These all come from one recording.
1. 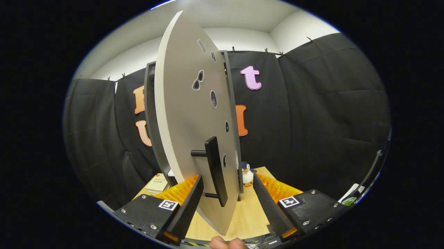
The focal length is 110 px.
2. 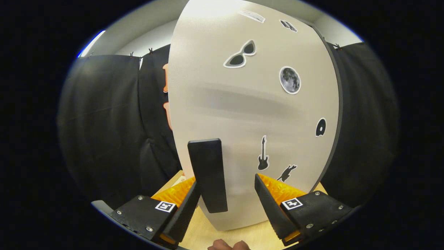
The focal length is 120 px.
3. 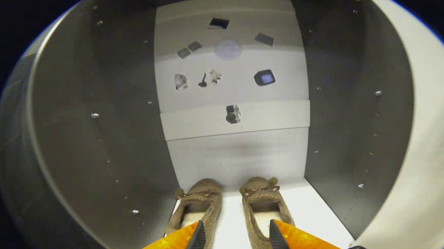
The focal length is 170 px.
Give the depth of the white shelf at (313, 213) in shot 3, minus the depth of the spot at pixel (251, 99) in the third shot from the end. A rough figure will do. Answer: -65 centimetres
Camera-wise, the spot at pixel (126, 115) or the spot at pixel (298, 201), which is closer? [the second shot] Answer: The spot at pixel (298, 201)
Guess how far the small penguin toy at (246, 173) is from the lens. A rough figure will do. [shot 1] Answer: 66 centimetres
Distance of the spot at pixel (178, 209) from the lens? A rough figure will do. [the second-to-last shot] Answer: 7 centimetres
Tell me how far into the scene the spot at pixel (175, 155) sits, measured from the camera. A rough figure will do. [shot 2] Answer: 88 centimetres
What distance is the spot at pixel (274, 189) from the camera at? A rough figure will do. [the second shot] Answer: 10 centimetres
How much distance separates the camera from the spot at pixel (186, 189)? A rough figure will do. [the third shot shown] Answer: 40 centimetres
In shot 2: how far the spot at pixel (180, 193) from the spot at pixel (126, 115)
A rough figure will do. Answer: 97 centimetres
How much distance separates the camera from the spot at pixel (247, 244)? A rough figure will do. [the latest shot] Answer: 20 centimetres
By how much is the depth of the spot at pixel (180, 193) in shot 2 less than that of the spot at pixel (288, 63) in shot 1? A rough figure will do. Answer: 70 centimetres
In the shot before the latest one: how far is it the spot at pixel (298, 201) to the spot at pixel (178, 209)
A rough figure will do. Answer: 10 centimetres
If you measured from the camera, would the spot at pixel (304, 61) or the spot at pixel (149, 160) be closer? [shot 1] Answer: The spot at pixel (304, 61)
